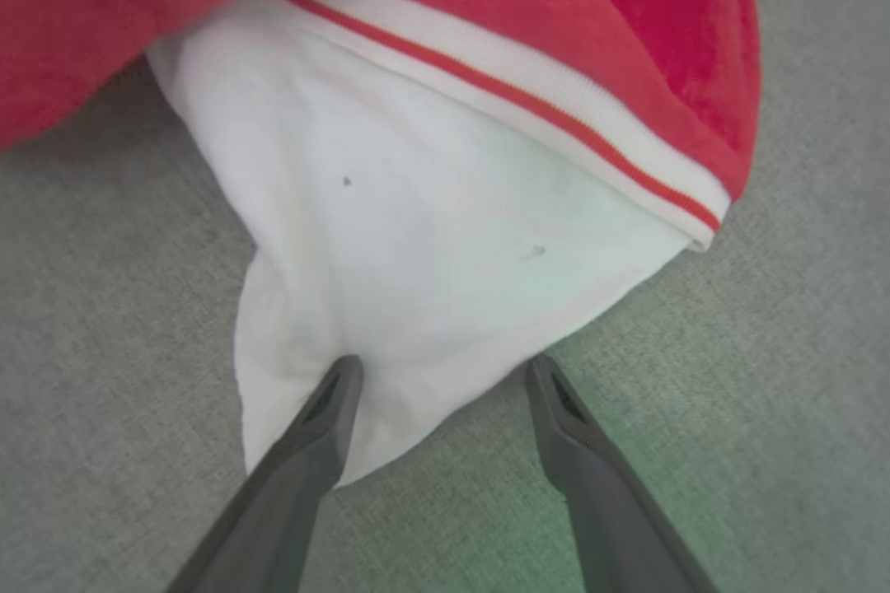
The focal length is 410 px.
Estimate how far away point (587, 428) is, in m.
0.08
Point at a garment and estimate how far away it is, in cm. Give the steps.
Location: (454, 225)
Edges: (257, 249), (714, 139)
Apparent span = sqrt((714 - 257)^2 + (249 - 139)^2) = 470 px
Real span ≈ 11.1 cm
Distance from the camera = focal length * real span / apparent span = 410 * 11.1 / 470 = 9.7 cm
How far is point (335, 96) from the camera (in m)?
0.10
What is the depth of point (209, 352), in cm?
9.9
